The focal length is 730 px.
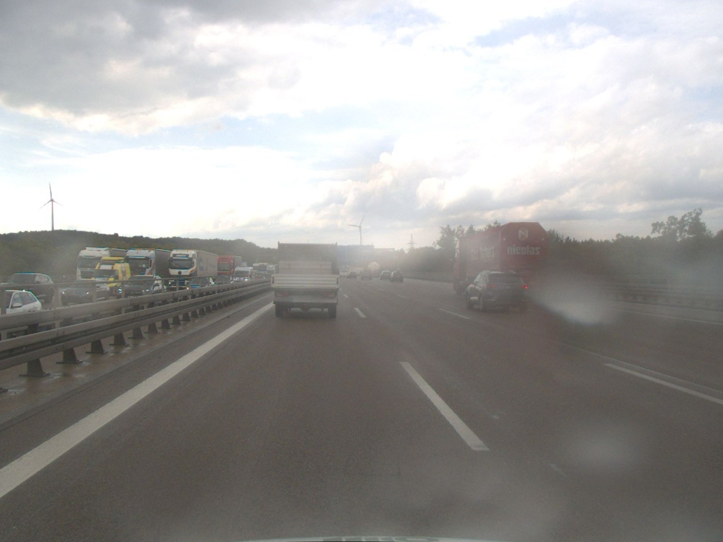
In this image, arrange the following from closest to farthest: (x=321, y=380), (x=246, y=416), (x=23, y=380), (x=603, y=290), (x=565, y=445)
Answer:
(x=565, y=445) < (x=246, y=416) < (x=23, y=380) < (x=321, y=380) < (x=603, y=290)

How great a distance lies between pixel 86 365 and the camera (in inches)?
411

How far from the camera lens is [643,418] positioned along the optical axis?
24.9ft

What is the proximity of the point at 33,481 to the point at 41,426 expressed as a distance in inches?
65.6

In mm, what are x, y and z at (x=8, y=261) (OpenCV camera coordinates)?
(-35821, -877, 73174)

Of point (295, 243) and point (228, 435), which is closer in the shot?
point (228, 435)

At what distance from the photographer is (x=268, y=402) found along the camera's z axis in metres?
8.17

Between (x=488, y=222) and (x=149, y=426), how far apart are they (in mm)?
32465

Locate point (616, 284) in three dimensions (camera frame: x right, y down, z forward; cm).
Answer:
(1530, 78, 4419)

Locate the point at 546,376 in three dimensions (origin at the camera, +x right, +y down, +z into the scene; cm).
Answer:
(264, 144, 1048)

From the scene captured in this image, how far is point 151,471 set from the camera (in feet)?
17.6

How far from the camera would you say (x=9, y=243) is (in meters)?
75.6

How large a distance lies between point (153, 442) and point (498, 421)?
11.0ft

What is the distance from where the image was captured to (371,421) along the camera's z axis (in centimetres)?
720

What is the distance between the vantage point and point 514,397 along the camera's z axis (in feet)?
28.6

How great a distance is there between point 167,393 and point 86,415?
4.49 ft

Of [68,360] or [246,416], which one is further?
[68,360]

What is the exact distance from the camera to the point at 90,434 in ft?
21.2

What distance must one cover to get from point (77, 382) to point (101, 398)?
117 cm

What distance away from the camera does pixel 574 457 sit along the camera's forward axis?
232 inches

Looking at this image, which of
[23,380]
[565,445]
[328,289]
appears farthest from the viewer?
[328,289]

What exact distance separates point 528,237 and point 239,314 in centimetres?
1922

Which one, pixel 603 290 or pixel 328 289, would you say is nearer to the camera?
pixel 328 289
